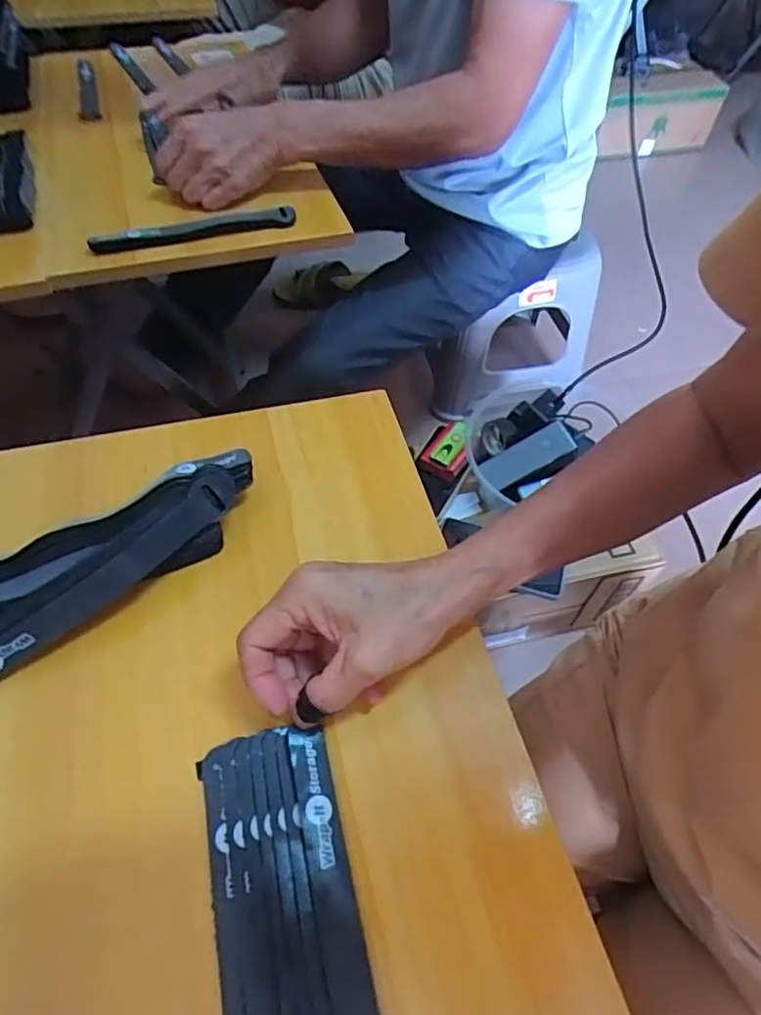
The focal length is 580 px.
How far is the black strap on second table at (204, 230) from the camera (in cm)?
57.1
